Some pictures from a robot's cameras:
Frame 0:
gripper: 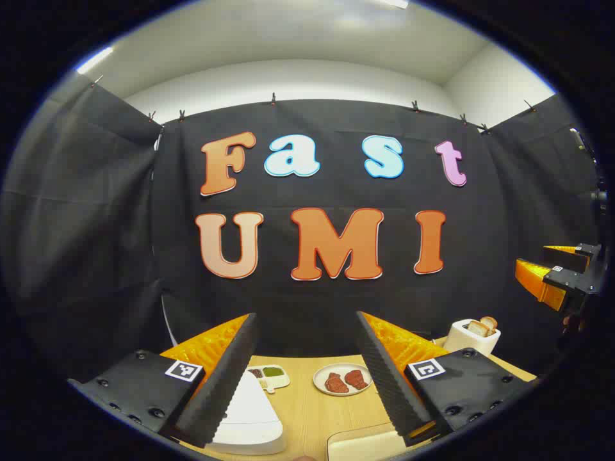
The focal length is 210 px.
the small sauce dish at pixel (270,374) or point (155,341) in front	The small sauce dish at pixel (270,374)
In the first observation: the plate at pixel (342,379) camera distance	49.9 cm
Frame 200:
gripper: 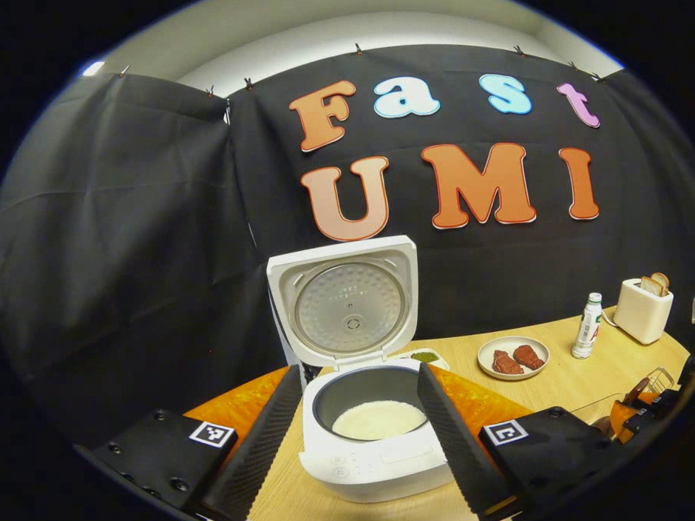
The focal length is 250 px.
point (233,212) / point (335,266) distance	72.1 cm
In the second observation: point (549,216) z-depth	57.5 cm
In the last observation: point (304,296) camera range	36.9 cm
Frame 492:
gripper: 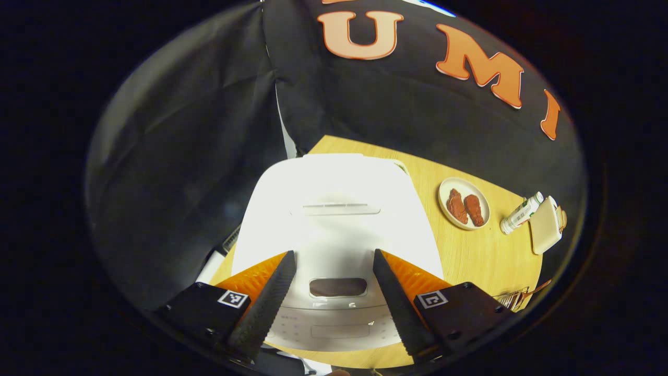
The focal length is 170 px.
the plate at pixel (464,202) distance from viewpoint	39.2 cm
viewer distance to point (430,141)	52.7 cm
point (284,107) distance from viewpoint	74.2 cm
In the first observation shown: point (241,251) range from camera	77.9 cm
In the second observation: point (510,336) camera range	56.5 cm
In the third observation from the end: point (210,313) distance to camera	78.6 cm
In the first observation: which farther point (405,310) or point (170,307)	Point (170,307)
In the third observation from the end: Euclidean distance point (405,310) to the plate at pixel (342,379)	37.7 cm
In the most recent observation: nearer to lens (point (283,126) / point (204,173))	Point (204,173)
